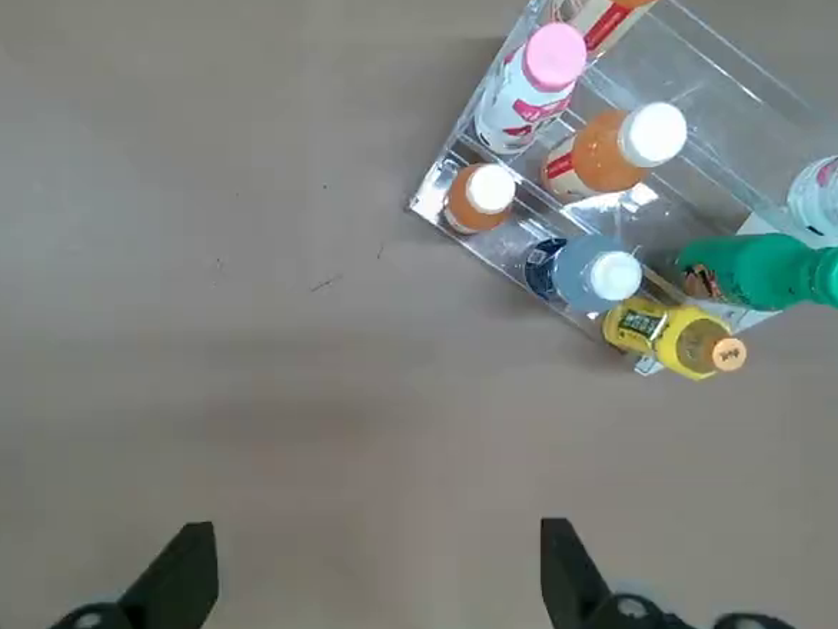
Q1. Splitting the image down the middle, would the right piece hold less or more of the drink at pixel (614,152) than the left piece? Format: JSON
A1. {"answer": "more"}

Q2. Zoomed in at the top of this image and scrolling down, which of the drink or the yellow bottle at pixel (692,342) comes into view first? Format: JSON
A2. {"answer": "the drink"}

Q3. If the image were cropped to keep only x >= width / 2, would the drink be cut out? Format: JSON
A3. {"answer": "no"}

